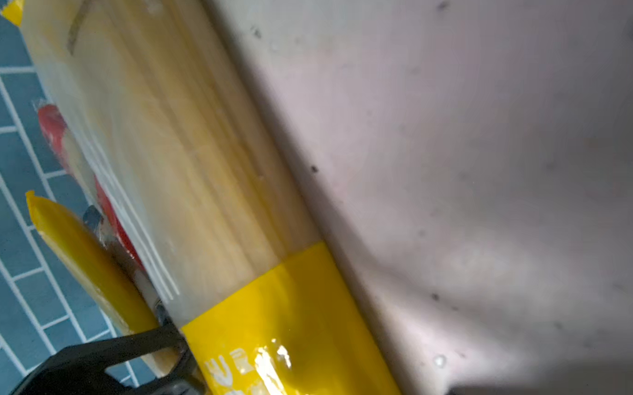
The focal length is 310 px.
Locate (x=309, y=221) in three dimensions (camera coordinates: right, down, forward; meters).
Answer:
(-0.002, 0.008, 0.104)

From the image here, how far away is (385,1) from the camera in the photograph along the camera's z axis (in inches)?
2.86

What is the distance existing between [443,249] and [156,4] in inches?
4.22

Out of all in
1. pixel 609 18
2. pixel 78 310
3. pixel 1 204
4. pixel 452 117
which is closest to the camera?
pixel 609 18

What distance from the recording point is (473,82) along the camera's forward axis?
63 millimetres

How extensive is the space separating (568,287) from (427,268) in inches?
1.23

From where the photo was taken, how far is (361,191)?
0.301 ft

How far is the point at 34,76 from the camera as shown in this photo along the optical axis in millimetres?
456

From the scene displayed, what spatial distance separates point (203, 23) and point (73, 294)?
601 mm

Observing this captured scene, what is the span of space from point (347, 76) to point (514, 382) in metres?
0.08

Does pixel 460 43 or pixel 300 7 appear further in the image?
pixel 300 7

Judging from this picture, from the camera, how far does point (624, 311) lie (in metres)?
0.05

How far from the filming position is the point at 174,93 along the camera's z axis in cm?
10.0

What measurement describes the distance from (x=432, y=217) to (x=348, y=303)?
0.128 ft

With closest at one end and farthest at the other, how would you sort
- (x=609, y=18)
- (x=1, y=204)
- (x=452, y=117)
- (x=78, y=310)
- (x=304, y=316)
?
(x=609, y=18), (x=452, y=117), (x=304, y=316), (x=1, y=204), (x=78, y=310)

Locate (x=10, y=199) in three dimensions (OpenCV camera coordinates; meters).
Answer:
(-0.415, 0.006, 0.464)

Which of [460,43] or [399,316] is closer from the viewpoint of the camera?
[460,43]

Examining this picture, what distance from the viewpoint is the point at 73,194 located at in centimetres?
51.1

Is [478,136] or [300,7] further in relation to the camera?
[300,7]

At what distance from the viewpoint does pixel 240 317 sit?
0.10 metres

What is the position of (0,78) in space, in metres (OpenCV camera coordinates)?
(-0.386, -0.133, 0.436)

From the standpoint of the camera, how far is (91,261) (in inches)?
9.70

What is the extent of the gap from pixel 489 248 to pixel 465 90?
3.2 cm
